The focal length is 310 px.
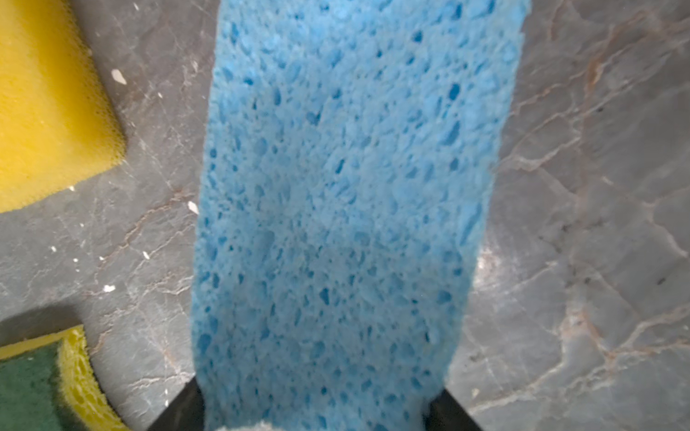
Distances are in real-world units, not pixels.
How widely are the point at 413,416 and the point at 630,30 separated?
0.125 meters

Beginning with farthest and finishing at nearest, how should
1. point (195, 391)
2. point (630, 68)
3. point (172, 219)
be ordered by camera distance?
point (172, 219), point (630, 68), point (195, 391)

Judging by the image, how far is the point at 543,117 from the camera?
11.0cm

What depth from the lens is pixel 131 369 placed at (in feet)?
0.471

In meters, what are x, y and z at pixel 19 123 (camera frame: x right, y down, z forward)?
(-0.111, -0.030, 0.095)

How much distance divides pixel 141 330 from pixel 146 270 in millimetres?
29

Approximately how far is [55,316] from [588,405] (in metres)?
0.238

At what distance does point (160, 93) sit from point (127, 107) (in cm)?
1.6

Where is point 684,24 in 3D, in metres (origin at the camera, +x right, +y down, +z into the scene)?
(0.101, -0.054, 0.102)

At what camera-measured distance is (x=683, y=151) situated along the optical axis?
0.360 ft

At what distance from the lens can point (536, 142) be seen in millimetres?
112

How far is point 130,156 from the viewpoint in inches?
4.76

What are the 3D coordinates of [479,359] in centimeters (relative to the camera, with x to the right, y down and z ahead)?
(5.3, 5.3, 13.0)

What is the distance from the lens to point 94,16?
0.110m

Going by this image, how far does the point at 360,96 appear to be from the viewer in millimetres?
82

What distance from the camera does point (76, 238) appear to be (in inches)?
5.16

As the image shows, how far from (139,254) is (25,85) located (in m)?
0.070

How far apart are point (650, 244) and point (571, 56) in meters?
0.066

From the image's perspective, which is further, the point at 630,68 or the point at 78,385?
the point at 78,385

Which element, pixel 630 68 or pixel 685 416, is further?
pixel 685 416

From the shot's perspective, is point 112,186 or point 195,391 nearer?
point 195,391

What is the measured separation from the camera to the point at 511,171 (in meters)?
0.114

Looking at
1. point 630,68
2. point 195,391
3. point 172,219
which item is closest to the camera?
point 195,391
